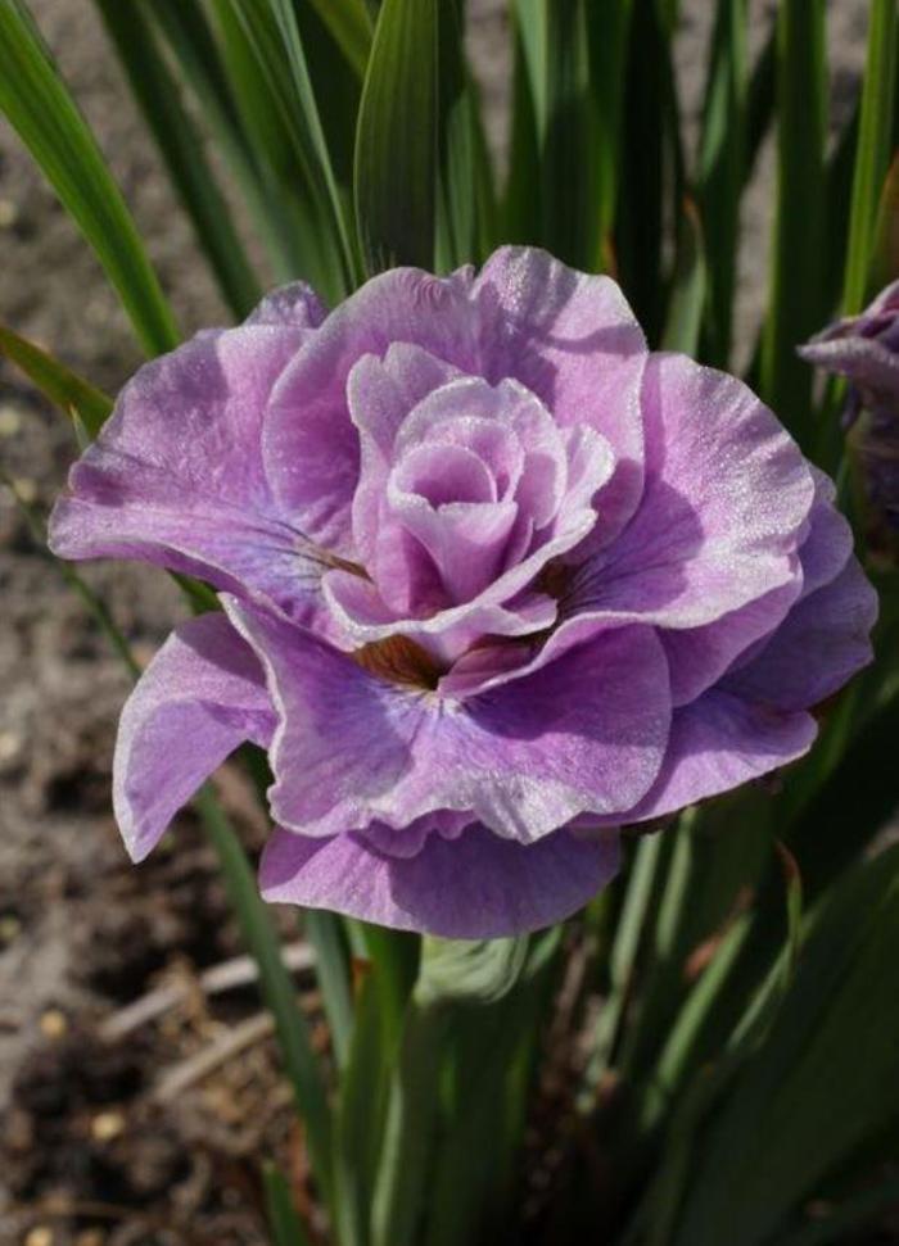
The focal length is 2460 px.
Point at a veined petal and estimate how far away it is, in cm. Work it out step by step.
Position in the image: (461, 743)
Edge pixels: (276, 735), (665, 739)
Span in the image = √((665 − 276)² + (739 − 735)²) = 389 px
True span ≈ 5.4 cm
Distance from the camera = focal length × true span ÷ span in the image = 2460 × 5.4 ÷ 389 = 34.1 cm
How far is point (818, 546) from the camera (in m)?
0.36
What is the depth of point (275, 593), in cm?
35.7
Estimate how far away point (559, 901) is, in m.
0.35
